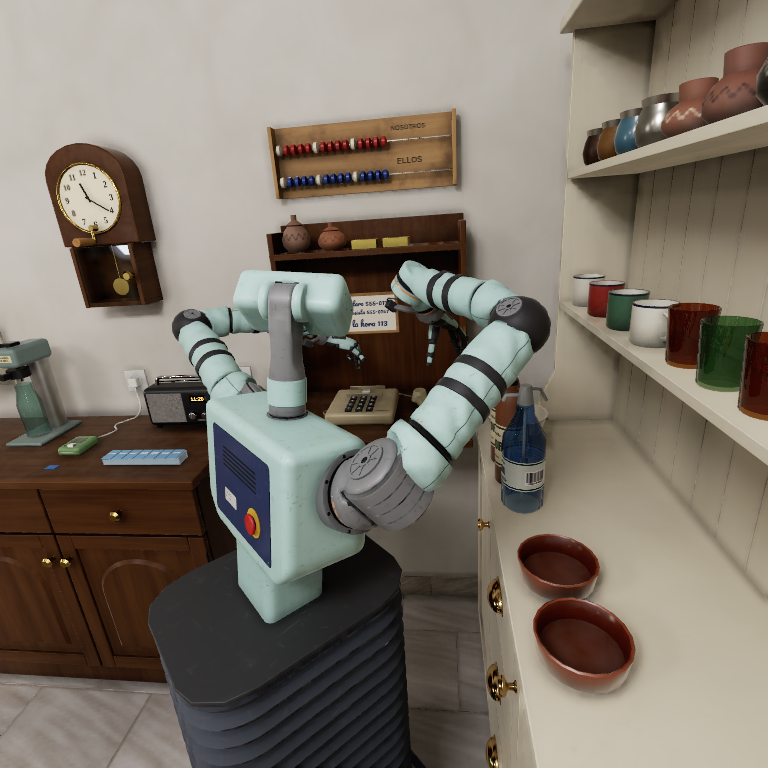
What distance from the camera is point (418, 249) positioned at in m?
1.348

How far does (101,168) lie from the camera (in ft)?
4.672

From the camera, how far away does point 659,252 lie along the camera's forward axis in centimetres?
111.2

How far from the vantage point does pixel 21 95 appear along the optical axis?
4.836ft

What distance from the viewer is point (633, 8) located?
3.373ft

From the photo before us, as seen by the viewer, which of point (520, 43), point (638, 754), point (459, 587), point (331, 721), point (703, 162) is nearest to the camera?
point (638, 754)

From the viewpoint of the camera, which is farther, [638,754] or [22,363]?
[22,363]

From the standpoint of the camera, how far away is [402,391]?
163.8 centimetres

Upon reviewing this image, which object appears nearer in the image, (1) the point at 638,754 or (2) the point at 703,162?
(1) the point at 638,754

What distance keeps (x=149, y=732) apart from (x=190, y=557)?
622 millimetres

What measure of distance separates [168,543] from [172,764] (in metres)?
0.672

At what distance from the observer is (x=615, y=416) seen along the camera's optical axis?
1.425 metres

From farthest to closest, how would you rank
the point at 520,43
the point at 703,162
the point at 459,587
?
1. the point at 459,587
2. the point at 520,43
3. the point at 703,162

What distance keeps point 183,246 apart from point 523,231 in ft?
3.708

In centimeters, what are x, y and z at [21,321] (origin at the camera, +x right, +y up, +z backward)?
(-136.9, 23.6, -174.8)

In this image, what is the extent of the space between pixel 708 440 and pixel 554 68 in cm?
107.6

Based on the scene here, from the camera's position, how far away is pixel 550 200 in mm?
1410

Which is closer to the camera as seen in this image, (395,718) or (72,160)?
(395,718)

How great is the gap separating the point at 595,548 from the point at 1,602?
189.9 cm

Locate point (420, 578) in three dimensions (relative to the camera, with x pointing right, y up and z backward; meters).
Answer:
(0.153, -0.817, -1.944)

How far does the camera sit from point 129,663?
1.618 metres

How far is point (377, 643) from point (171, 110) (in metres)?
1.590

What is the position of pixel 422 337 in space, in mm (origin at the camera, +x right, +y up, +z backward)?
(132, 159, -1583)
